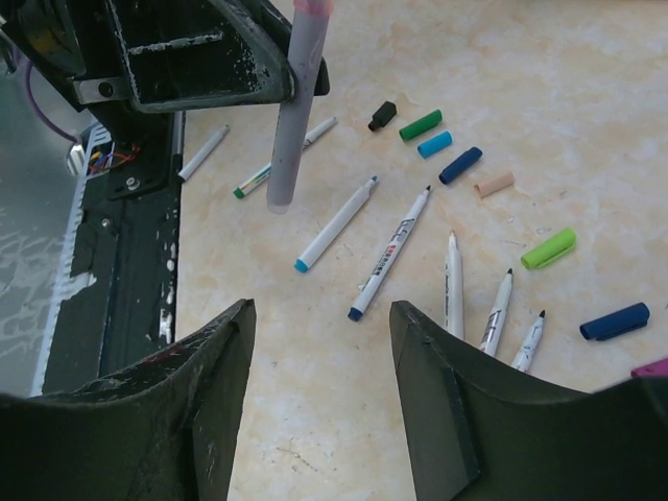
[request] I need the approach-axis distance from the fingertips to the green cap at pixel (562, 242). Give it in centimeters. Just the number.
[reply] 11.5
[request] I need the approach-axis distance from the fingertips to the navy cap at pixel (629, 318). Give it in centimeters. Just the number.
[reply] 5.4
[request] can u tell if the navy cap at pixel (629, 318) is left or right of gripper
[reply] right
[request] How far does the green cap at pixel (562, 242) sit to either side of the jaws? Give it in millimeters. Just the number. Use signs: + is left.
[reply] -170
